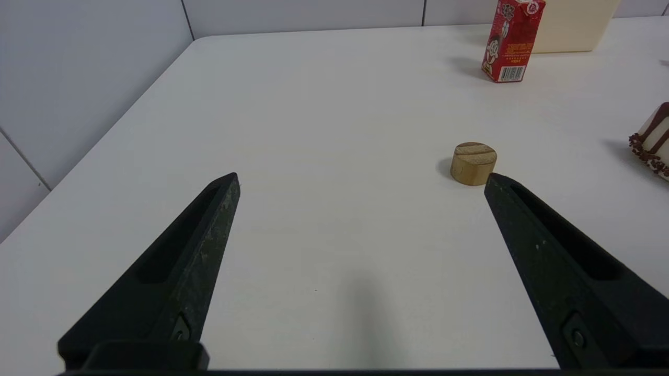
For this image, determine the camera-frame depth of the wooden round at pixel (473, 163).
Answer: 25.2 centimetres
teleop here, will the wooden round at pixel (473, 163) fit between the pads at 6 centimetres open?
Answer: yep
